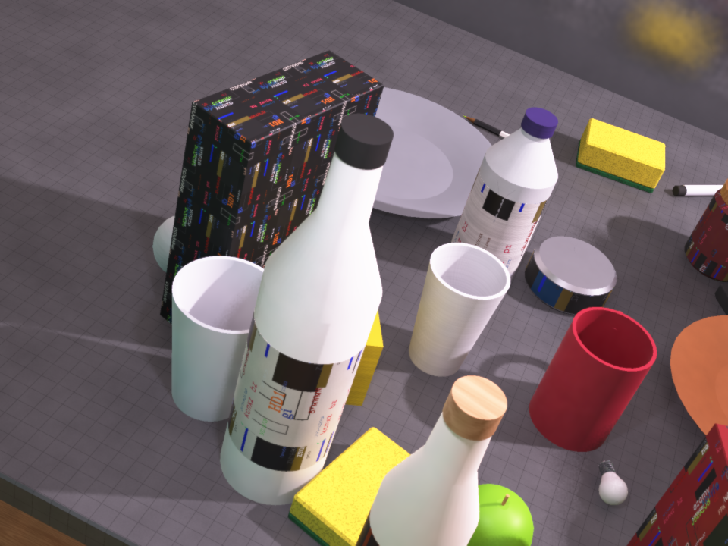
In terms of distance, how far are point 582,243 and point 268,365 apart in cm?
46.5

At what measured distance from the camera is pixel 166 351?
2.622ft

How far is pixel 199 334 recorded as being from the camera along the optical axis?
26.95 inches

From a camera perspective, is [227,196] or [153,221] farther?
[153,221]

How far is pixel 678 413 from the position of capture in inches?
35.09

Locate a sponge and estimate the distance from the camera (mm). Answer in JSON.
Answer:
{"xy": [621, 155], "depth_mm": 1146}

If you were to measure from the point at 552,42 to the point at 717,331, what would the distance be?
52.2 centimetres

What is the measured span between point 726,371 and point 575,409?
0.23 meters

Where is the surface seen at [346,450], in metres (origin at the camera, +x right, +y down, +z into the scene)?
(-0.013, 0.131, 0.736)

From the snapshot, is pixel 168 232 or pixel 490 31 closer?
pixel 168 232

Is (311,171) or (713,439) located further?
(311,171)

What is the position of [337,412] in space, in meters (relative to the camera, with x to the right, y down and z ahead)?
(-0.018, 0.094, 0.671)

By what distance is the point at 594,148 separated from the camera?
1148mm

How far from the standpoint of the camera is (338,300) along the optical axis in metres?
0.59

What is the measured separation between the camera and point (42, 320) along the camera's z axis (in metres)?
0.79

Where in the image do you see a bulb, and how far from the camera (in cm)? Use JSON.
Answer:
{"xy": [611, 484], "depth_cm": 78.0}

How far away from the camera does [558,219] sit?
1078 mm

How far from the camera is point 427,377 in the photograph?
84.9 cm

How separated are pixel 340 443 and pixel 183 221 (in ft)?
0.69
